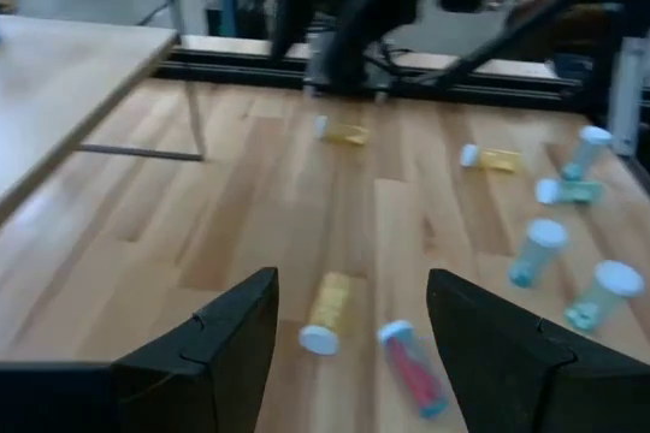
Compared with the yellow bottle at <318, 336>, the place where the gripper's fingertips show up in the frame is higher.
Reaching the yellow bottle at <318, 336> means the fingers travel 1.5 cm left, 11.9 cm down and 13.8 cm forward.
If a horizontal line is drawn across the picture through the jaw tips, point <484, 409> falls below it.
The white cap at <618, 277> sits 26.3 cm from the gripper's fingertips.
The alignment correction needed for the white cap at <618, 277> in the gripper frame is 20.0 cm right and 7.8 cm down.
